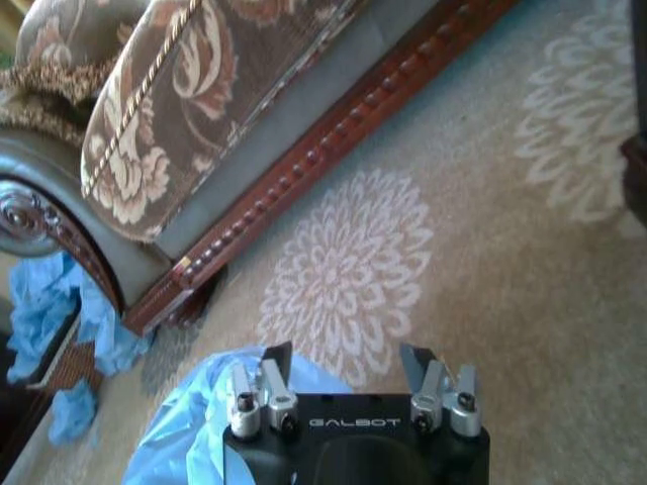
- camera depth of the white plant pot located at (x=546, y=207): Not in view.
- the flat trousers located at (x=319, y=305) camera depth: Not in view.
